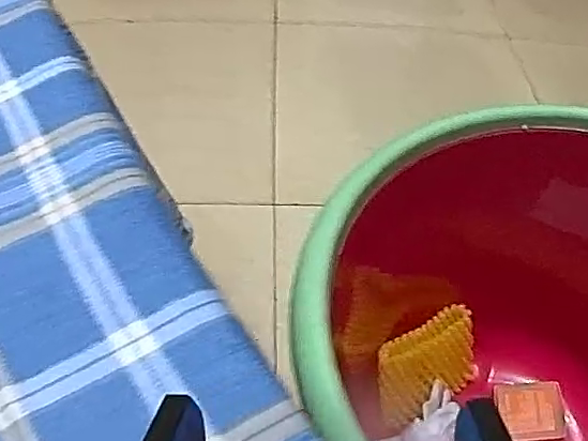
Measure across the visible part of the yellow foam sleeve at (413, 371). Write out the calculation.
Physical size ~ 7.9 cm
Endpoints: (379, 395), (472, 332)
Apparent size = sqrt((472 - 379)**2 + (395 - 332)**2) = 112 px
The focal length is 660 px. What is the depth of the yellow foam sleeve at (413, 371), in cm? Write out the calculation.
Distance from the camera = focal length * physical size / apparent size = 660 * 7.9 / 112 = 46.6 cm
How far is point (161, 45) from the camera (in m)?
1.200
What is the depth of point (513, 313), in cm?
45.9
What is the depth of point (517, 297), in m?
0.445
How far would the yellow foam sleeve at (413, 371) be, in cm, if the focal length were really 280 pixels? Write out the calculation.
Distance from the camera = focal length * physical size / apparent size = 280 * 7.9 / 112 = 19.8 cm
